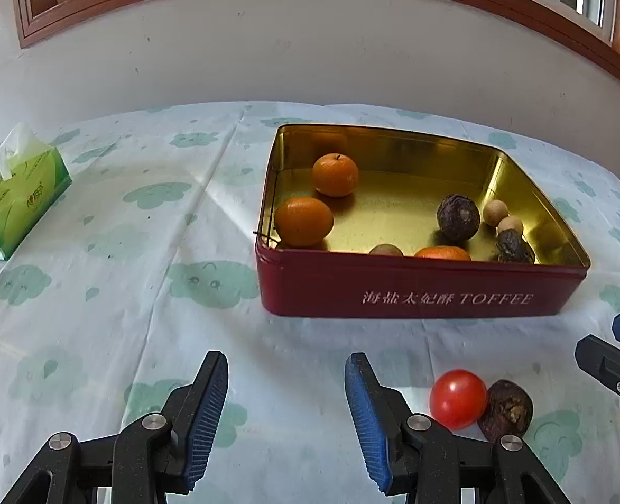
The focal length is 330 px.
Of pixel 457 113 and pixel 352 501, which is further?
pixel 457 113

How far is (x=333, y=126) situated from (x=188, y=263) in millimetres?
179

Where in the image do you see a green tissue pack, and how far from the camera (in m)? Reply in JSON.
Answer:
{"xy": [14, 196], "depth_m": 0.217}

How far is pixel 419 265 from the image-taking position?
16.2cm

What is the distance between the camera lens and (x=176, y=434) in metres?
0.067

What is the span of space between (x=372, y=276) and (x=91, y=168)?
363 millimetres

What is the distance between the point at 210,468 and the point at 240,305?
0.326ft

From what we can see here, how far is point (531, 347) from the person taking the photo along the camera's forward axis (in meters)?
0.178

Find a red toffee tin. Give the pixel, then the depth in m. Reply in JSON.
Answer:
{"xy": [420, 288], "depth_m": 0.173}

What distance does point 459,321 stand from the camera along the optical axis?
193 millimetres

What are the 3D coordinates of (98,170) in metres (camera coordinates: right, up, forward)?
(-0.255, 0.105, 0.327)

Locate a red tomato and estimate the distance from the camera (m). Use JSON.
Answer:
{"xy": [457, 400], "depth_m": 0.132}

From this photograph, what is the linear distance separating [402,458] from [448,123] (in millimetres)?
506

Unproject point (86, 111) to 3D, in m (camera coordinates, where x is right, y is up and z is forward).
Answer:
(-0.516, 0.347, 0.583)

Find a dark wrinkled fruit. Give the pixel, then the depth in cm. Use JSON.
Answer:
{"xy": [505, 409], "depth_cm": 12.9}

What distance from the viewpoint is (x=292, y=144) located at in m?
0.298

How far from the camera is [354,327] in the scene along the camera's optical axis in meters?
0.188

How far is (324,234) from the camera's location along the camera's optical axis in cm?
22.6

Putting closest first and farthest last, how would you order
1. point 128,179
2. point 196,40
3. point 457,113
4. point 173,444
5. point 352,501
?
point 173,444, point 352,501, point 128,179, point 196,40, point 457,113

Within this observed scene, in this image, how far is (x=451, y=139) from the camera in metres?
0.292

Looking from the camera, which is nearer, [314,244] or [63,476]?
[63,476]
